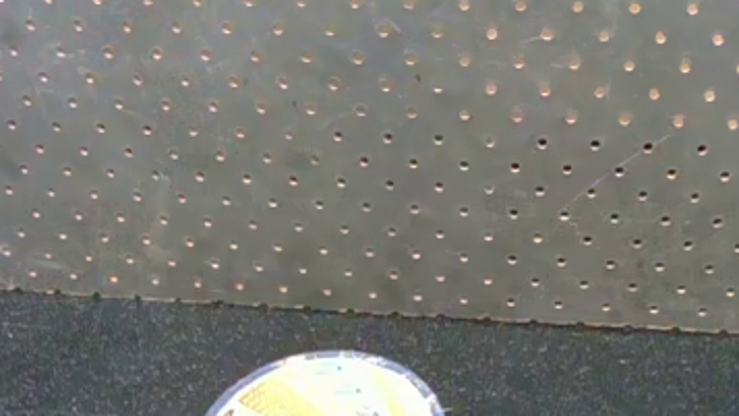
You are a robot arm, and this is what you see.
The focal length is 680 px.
How far off is point 454,282 from whoever took this picture? Report lengths in inches. No need to be exact. Depth: 13 inches.
Find which of point 419,288 and point 412,410 lies farther from the camera. Point 419,288 lies farther out.
Find the distance between point 551,230 and the camera. Report lengths in inches. No need to be exact. 12 inches, roughly.
camera-to-point 133,245 minus camera-to-point 216,81? Report lengths in inches. No need to be exact. 2 inches behind.
what is distance of point 164,125 to the camera
Report lengths in inches. No need to be exact. I'd estimate 14 inches.
